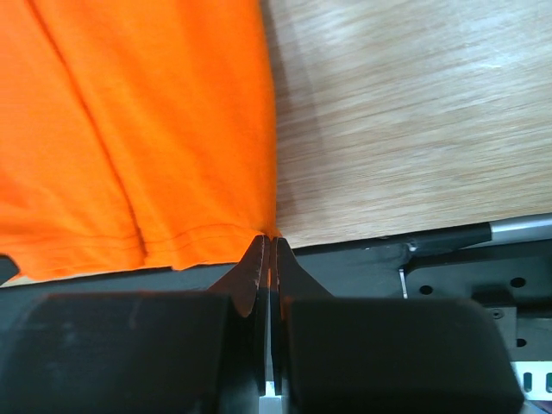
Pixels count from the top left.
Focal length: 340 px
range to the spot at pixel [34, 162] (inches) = 8
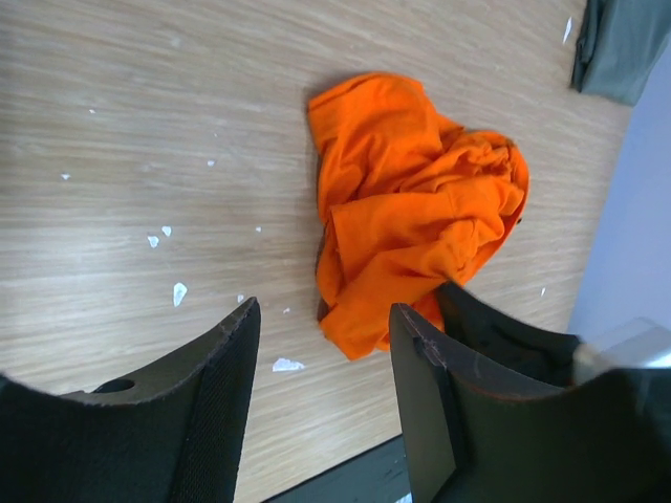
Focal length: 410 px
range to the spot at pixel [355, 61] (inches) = 12
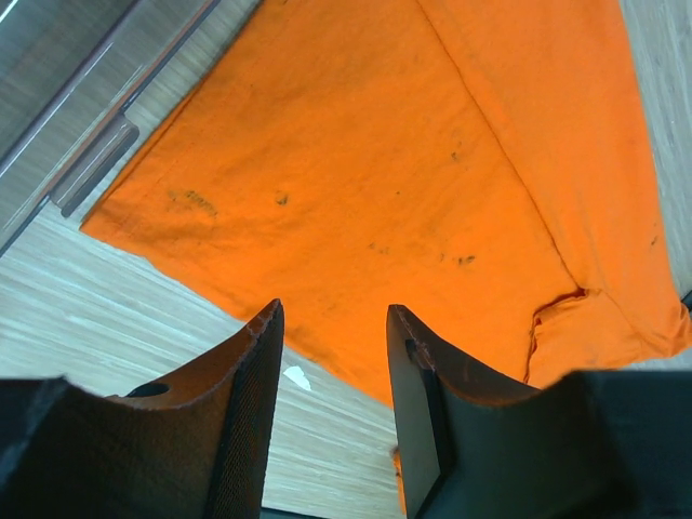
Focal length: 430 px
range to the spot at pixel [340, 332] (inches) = 13
